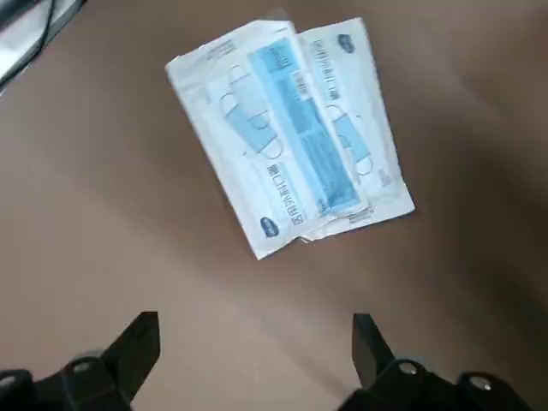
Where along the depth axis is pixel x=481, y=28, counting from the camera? 43.4 centimetres
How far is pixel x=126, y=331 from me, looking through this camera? 12.2 centimetres
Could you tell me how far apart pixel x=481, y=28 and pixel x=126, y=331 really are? 53.4 centimetres
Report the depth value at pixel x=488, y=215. 44.3 centimetres
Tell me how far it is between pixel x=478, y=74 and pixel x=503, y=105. 5.6 centimetres
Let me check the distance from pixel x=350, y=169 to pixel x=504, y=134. 23.4 centimetres
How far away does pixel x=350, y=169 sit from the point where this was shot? 39.0 centimetres
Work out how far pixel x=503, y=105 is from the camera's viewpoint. 44.2 centimetres
